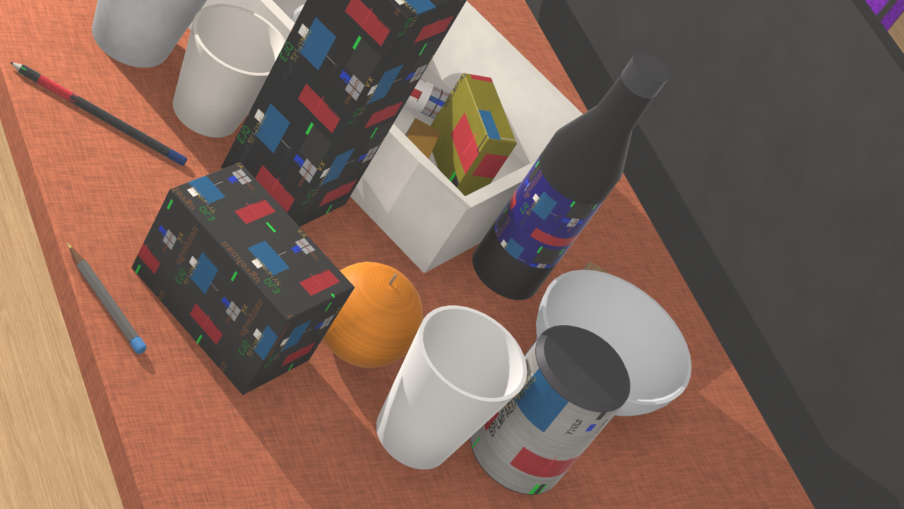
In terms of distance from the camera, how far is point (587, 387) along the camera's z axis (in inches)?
45.13

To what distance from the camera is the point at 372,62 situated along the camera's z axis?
116.8 cm

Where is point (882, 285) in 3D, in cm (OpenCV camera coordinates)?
(38.5, 2.7, 151.3)

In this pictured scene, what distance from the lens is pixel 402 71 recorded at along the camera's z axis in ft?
3.944

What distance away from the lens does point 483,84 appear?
4.550ft

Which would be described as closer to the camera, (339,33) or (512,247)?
(339,33)

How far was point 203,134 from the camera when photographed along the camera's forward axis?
1.310 meters

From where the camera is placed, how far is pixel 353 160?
1266 millimetres

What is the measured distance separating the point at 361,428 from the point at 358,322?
7.5cm

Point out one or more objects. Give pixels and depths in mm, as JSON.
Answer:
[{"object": "cup", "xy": [218, 85], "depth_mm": 1266}, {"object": "box", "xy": [241, 276], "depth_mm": 1115}]

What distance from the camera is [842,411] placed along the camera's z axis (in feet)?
5.092

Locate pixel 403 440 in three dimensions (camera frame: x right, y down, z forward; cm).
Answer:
(-3.3, 12.7, 116.1)

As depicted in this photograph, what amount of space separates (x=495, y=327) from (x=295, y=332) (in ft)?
0.457

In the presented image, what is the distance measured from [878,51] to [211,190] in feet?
2.201

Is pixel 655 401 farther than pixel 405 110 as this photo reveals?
No

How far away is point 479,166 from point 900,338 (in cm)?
42.3

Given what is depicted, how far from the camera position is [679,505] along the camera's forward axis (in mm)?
1274

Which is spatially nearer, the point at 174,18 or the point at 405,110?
the point at 174,18
